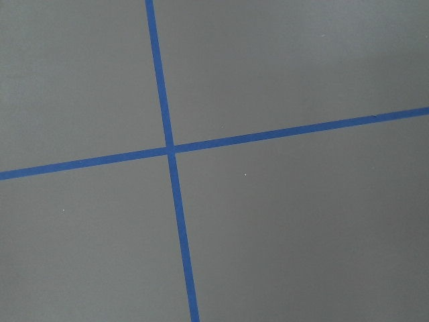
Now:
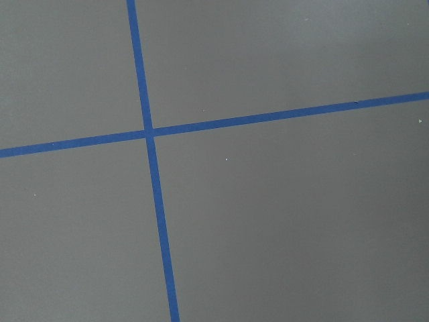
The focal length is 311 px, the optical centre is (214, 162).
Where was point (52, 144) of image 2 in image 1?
[80, 162]
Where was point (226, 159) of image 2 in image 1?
[245, 174]
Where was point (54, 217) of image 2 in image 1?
[82, 230]
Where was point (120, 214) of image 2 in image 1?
[143, 228]
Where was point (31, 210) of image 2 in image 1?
[60, 225]
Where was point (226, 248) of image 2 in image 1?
[246, 261]
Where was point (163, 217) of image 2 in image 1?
[185, 231]
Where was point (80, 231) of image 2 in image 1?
[105, 245]
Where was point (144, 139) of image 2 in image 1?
[166, 156]
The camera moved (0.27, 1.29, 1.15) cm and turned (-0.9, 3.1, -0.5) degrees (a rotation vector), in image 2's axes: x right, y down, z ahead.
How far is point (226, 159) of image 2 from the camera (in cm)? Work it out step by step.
Match in image 1: (245, 174)
Lens distortion: small
Corrected for the turn = (245, 174) rotated by (0.9, -3.1, 0.5) degrees = (228, 169)
Disparity in y = 169 − 159 = 10 px
Pixels from centre = 169 − 162 = 7 px
Depth = (focal length × move down − pixels from centre × move ahead) ÷ disparity = (311 × 1.29 − 7 × 1.15) ÷ 10 = (401.19 − 8.05) ÷ 10 = 393.14 ÷ 10 = 39.3 cm
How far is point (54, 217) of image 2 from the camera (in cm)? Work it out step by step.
Match in image 1: (82, 230)
Lens distortion: small
Corrected for the turn = (82, 230) rotated by (0.9, -3.1, 0.5) degrees = (62, 225)
Disparity in x = 62 − 54 = 8 px, too small to triangulate
Depth ≈ 36.6 cm
